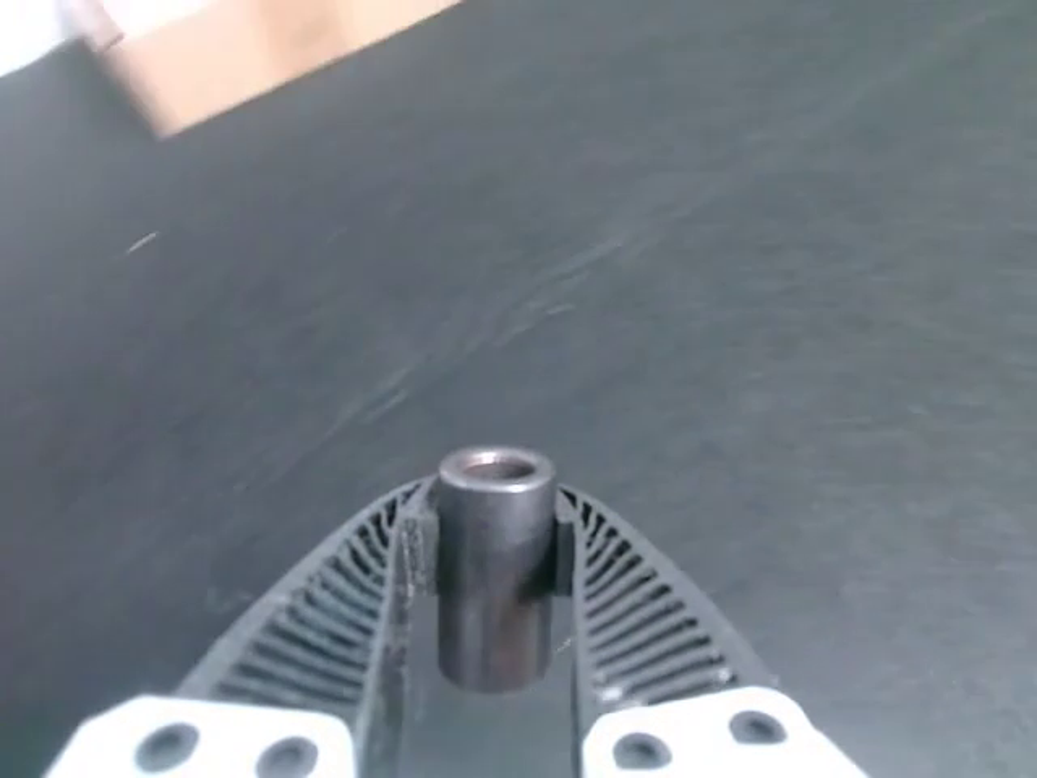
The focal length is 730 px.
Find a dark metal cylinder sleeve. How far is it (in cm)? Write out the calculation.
Position in the image: (490, 568)
Endpoints: (494, 448), (494, 692)
Size in the image = 692 - 448 = 244 px
True size ~ 4.2 cm
Distance from the camera = focal length * true size / size in the image = 730 * 4.2 / 244 = 12.6 cm
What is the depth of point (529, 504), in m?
0.119
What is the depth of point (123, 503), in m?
0.265
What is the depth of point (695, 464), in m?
0.257
